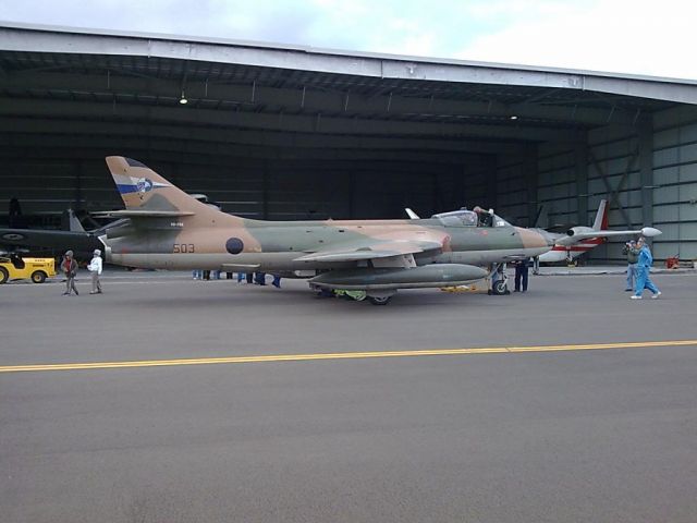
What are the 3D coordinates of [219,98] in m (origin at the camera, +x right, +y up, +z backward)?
(-6.94, 8.75, -29.86)

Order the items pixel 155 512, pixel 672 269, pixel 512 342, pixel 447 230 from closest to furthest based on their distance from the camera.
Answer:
pixel 155 512, pixel 512 342, pixel 447 230, pixel 672 269

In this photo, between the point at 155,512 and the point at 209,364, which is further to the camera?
the point at 209,364

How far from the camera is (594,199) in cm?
3962

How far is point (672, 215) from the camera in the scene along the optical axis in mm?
34000

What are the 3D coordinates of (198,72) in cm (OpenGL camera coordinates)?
(-734, 926, -2720)

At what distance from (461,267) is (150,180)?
8.36 metres

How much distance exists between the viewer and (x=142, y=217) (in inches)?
559

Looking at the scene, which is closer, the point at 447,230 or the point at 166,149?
the point at 447,230

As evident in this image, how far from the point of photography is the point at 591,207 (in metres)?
39.7

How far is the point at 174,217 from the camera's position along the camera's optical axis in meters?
14.5

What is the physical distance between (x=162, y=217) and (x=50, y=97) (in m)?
22.8

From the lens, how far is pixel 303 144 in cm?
4197

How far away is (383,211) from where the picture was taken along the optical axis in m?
55.1

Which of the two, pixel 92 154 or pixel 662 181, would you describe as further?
pixel 92 154

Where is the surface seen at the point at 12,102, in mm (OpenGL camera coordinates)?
(-18992, 8957, -31391)

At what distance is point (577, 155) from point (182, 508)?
41737mm

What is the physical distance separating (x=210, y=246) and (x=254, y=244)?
1.13m

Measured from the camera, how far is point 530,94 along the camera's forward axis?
1208 inches

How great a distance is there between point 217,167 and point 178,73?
22005 mm

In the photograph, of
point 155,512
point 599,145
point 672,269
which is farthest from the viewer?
point 599,145

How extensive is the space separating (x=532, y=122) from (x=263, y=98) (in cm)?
1855

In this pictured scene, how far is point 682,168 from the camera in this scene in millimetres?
33250
